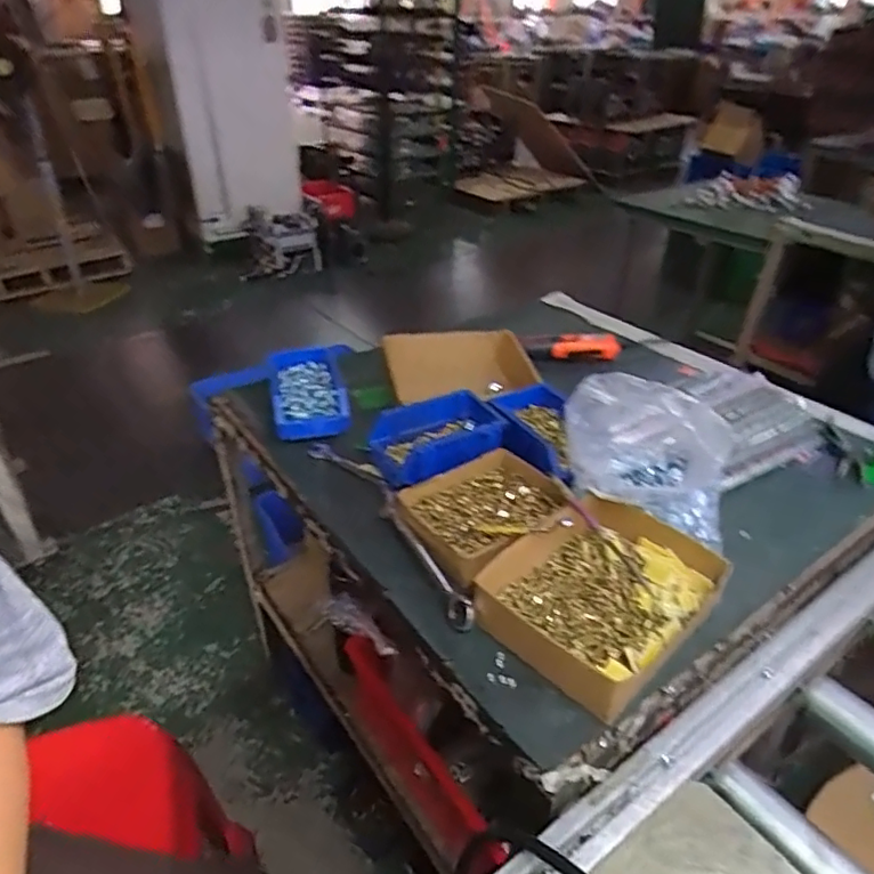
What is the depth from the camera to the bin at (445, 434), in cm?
85.3
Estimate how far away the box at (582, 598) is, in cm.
65.9
